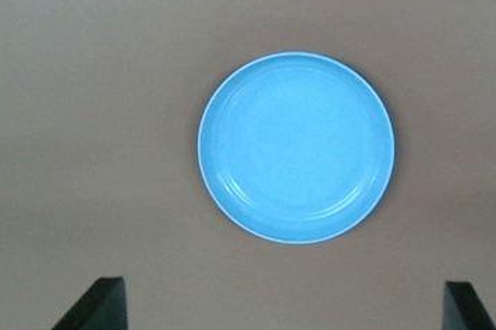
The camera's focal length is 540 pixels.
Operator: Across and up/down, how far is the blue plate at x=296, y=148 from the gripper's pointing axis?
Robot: Move 1.6 centimeters to the left and 3.9 centimeters down.
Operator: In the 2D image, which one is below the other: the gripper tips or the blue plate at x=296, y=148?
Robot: In the 2D image, the gripper tips are below the blue plate at x=296, y=148.
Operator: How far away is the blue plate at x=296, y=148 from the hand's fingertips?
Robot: My estimate: 40.4 centimeters.
